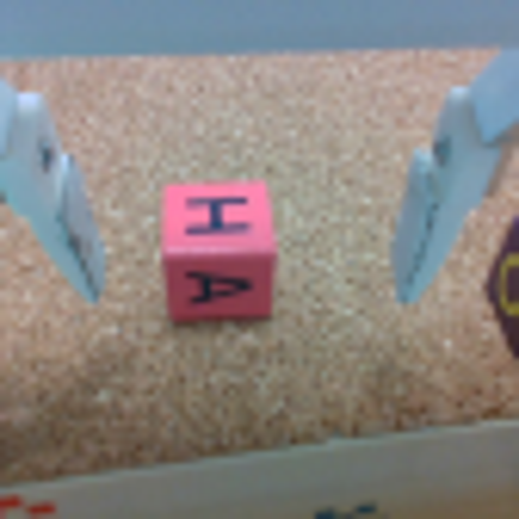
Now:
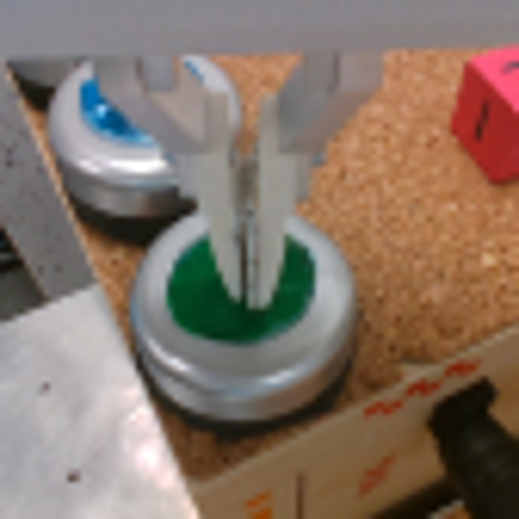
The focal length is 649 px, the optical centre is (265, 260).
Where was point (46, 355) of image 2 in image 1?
out of view
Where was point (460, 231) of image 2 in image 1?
[98, 359]
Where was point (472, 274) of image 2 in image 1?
[72, 409]
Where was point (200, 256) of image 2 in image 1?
out of view
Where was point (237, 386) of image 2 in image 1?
out of view
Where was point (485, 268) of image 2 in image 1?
[90, 406]
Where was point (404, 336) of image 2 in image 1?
out of view
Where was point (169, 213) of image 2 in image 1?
out of view
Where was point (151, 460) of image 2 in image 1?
out of view
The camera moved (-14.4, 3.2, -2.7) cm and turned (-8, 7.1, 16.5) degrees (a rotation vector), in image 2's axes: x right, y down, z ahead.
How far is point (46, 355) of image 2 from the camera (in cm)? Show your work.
Match in image 1: out of view, so can't triangulate
Depth by eye ~ 70.6 cm
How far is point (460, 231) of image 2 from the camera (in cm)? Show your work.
Match in image 1: (98, 359)
Lens distortion: small
Without the rotation = (98, 359) rotated by (8, -7.1, -16.5) degrees = (37, 326)
Shift in x = 37 - 460 = -423 px
Pixels from centre = 37 - 265 = -228 px
Depth = (focal length * move right - pixels from centre * move ahead) / shift = (649 * (-14.4) - (-228) * (-2.7)) / (-423) = (-9345.6 - 615.6) / (-423) = -9961.2 / (-423) = 23.5 cm
